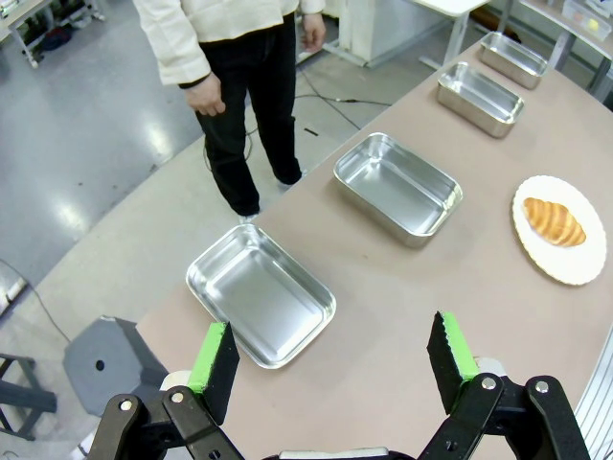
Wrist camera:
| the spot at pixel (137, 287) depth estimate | 143cm. |
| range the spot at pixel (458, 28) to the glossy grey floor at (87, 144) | 215cm. |
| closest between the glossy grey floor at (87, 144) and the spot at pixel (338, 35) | The glossy grey floor at (87, 144). |
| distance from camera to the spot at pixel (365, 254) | 51cm. |
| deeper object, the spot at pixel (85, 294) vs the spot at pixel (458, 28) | The spot at pixel (85, 294). |
